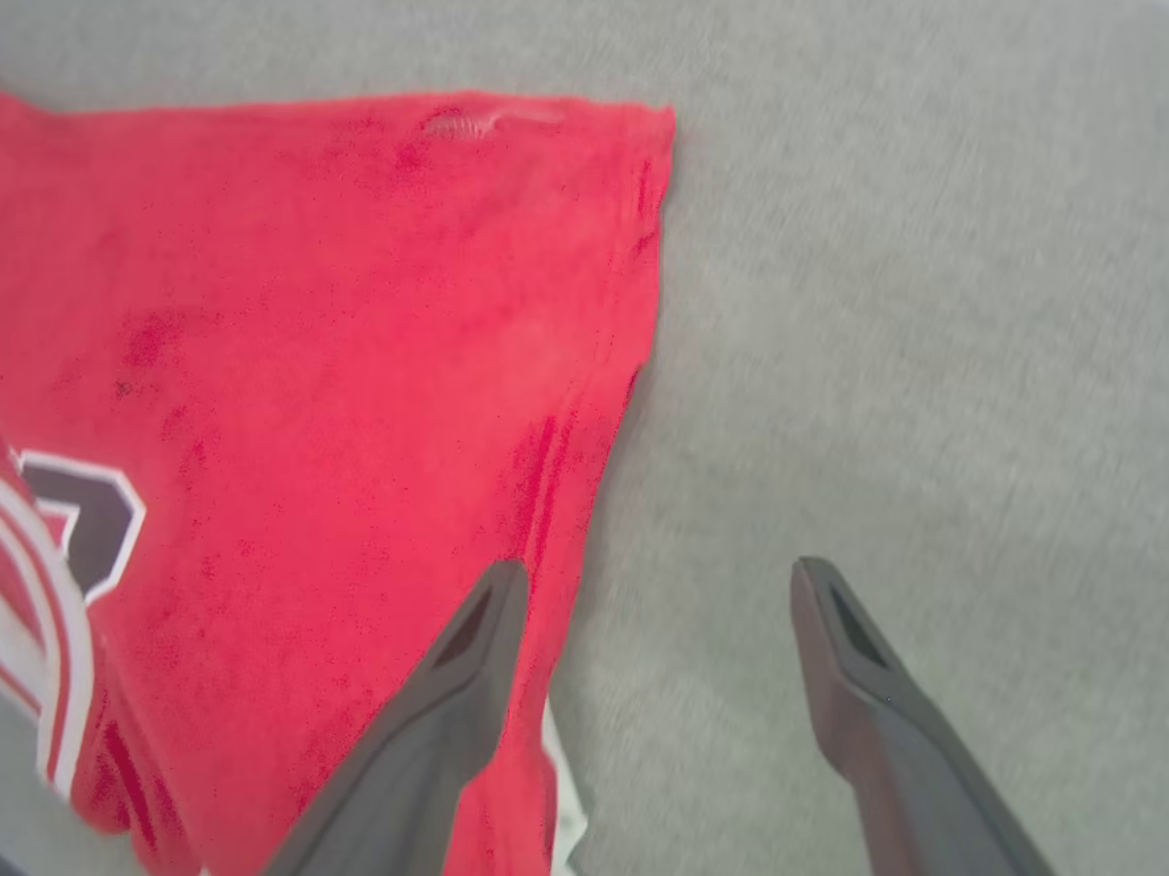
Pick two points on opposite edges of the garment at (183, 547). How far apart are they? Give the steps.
Real span ~ 26.3 cm
Edges: (146, 865), (236, 108)
Span in the image = sqrt((236 - 146)**2 + (865 - 108)**2) = 762 px
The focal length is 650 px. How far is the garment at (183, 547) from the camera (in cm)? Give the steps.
Depth = focal length * real span / span in the image = 650 * 26.3 / 762 = 22.4 cm
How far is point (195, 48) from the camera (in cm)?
24.6
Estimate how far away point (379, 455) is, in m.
0.211
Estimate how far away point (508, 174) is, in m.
0.230
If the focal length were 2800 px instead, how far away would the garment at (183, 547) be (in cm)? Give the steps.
Depth = focal length * real span / span in the image = 2800 * 26.3 / 762 = 96.6 cm
